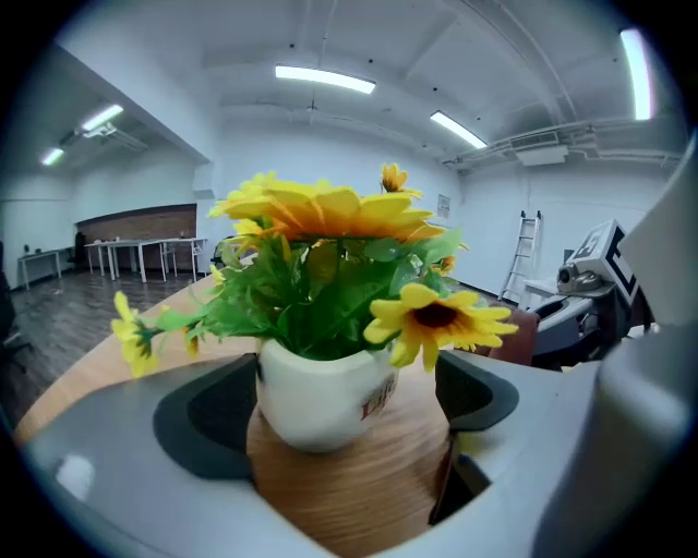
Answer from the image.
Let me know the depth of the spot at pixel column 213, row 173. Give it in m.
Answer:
2.13 meters
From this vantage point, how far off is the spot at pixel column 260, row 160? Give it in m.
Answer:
2.45 meters
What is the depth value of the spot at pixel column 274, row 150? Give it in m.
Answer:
2.46 meters
